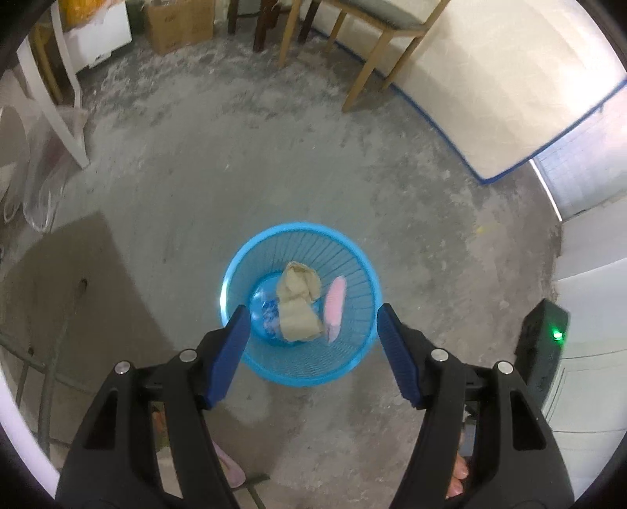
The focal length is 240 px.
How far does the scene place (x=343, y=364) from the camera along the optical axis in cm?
34.7

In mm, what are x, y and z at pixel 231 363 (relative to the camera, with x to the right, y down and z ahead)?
(-32, 44, 82)

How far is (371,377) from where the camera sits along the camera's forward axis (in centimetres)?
55.4

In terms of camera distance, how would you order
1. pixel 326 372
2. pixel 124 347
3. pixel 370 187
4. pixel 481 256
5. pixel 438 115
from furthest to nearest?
pixel 438 115
pixel 481 256
pixel 370 187
pixel 124 347
pixel 326 372

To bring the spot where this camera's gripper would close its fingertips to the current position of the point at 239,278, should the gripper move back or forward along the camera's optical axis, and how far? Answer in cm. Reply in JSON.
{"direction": "forward", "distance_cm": 23.6}

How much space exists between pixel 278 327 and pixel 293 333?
0.049 meters

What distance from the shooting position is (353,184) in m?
0.695

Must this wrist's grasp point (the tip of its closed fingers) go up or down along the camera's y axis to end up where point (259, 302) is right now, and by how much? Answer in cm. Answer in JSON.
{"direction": "down", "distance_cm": 8.2}

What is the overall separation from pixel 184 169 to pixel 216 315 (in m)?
0.398

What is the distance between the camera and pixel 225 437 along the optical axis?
417 mm

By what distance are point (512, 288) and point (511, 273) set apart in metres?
0.073

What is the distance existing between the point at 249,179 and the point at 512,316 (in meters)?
1.174

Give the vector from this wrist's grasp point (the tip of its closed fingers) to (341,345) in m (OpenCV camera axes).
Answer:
(0.049, 0.140, 0.287)

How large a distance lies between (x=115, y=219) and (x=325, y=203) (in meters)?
0.591

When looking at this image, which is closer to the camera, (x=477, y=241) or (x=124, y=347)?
(x=124, y=347)

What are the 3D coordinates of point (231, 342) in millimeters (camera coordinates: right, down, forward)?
(-33, 37, 87)

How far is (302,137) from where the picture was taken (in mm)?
695

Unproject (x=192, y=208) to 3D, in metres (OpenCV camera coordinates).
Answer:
(-0.308, -0.105, 0.549)

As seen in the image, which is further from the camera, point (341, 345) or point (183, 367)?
point (341, 345)

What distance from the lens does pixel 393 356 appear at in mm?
88

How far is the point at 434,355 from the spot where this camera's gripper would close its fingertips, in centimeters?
7.3

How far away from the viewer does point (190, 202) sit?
1.806ft

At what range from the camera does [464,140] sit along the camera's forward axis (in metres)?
0.861

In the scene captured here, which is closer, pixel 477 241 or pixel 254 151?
pixel 254 151

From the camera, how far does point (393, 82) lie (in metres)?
0.909

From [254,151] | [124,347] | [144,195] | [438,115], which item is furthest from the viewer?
[438,115]

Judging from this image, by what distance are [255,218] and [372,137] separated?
1.696 ft
